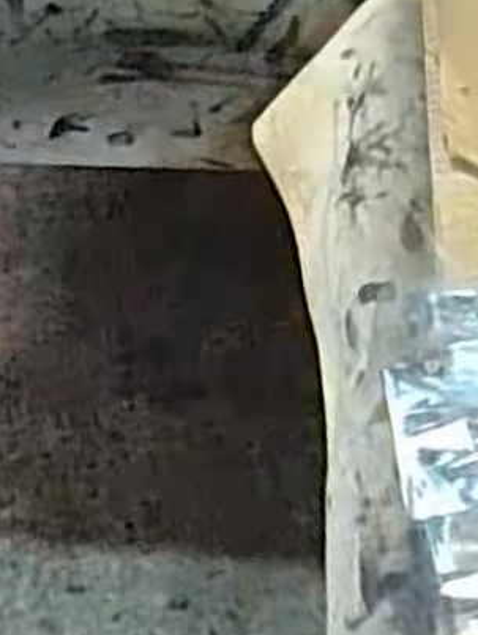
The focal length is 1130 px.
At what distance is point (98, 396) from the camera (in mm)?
1428

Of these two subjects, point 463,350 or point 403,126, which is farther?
point 403,126

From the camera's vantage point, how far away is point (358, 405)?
55.1 cm

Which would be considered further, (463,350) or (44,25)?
(44,25)

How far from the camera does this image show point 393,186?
59.9cm

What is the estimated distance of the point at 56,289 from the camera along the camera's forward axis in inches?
59.72

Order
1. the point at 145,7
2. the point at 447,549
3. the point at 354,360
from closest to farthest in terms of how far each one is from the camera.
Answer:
the point at 447,549, the point at 354,360, the point at 145,7

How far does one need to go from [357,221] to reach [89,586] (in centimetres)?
80.3

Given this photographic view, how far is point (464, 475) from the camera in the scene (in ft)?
1.59

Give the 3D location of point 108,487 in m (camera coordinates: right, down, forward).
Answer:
(-0.155, 0.197, 1.360)

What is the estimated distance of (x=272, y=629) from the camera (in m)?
1.26

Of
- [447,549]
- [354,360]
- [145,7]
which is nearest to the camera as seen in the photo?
[447,549]

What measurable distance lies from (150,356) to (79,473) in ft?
0.57

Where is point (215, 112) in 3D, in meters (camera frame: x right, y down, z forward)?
(-0.016, -0.147, 0.804)

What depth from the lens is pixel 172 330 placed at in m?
1.46

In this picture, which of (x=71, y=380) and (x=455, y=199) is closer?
(x=455, y=199)

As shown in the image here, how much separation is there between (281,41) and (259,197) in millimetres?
757

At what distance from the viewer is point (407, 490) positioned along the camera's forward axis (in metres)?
0.49

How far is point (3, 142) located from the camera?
2.784 feet

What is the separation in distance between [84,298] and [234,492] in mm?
338

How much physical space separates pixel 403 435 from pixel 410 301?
0.08 metres

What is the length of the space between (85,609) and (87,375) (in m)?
0.29

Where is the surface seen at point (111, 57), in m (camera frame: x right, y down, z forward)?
(-0.088, -0.179, 0.762)
